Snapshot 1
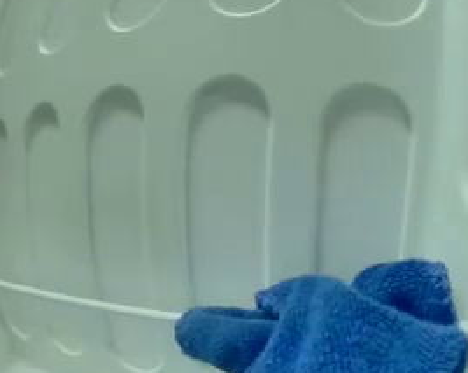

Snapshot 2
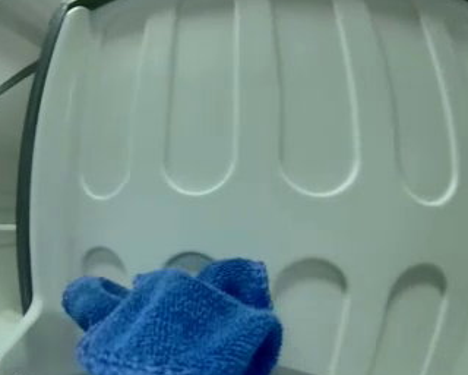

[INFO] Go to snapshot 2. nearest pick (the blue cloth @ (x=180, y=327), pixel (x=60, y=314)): the blue cloth @ (x=180, y=327)
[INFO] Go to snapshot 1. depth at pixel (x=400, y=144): 90 millimetres
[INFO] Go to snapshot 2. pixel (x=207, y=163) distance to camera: 118 millimetres
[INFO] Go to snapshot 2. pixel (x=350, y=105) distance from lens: 117 millimetres
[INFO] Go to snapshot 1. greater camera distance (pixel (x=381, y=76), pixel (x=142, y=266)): pixel (x=142, y=266)
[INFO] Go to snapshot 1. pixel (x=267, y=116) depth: 110 millimetres
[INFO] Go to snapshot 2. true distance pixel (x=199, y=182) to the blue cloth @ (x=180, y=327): 81 millimetres
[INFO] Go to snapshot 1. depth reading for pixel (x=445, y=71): 81 millimetres
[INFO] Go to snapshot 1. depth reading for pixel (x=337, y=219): 98 millimetres
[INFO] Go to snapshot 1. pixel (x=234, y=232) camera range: 116 millimetres
